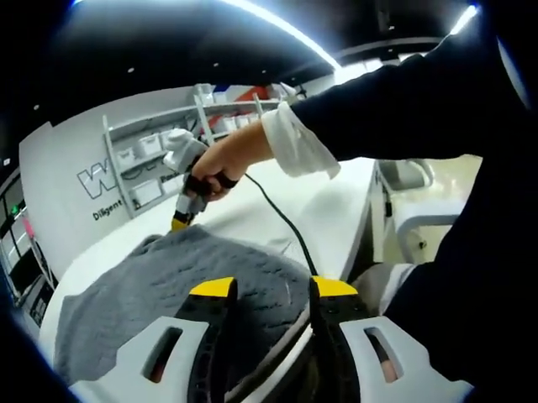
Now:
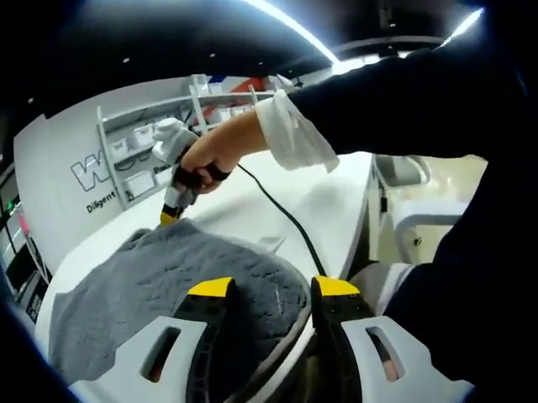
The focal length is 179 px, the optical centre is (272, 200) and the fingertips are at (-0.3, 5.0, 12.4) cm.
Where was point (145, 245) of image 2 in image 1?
[157, 250]
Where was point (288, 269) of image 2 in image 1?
[296, 267]
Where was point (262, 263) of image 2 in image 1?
[270, 262]
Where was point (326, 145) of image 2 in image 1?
[327, 153]
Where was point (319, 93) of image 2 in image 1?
[319, 104]
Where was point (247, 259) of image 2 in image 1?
[258, 258]
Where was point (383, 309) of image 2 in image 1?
[387, 305]
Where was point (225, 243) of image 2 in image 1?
[237, 245]
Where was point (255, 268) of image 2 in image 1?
[265, 266]
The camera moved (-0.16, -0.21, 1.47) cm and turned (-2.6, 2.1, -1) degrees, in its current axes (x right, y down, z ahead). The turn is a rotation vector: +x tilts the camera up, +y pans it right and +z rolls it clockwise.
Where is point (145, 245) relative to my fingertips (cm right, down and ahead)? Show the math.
Same point in image 1: (157, 250)
Lens distortion: too large to triangulate
Estimated depth: about 23.7 cm
Right of the camera: about -21.3 cm
Down from the camera: about 7.5 cm
From the fingertips = (right, down, depth) - fingertips = (-21.3, 7.5, 23.7) - (-0.3, 5.0, 12.4) = (-21.0, 2.5, 11.3) cm
Between the fingers? no
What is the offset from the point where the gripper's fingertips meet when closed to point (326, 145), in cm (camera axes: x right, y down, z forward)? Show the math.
Same point in image 1: (327, 153)
Lens distortion: small
Without the rotation = (327, 153) rotated by (2.6, -2.1, 1) degrees = (321, 146)
Shift in x = 321 - 326 = -5 px, too small to triangulate
Estimated depth: about 20.2 cm
Right of the camera: about 6.6 cm
Down from the camera: about -6.7 cm
From the fingertips = (right, down, depth) - fingertips = (6.6, -6.7, 20.2) - (-0.3, 5.0, 12.4) = (6.9, -11.7, 7.8) cm
Between the fingers? no
